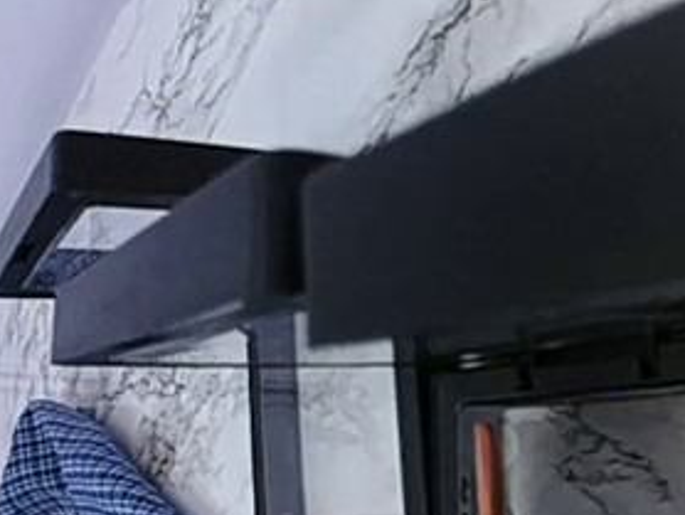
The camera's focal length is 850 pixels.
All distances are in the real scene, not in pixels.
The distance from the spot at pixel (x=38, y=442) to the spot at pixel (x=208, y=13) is 0.201 m.
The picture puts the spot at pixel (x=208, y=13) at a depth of 0.298 m.
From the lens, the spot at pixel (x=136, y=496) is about 0.265 m away.
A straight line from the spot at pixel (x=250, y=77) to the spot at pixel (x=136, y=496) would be 0.137 m long.
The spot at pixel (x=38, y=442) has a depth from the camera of 0.361 m.
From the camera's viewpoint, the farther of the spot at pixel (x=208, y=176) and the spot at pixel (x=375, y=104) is the spot at pixel (x=375, y=104).
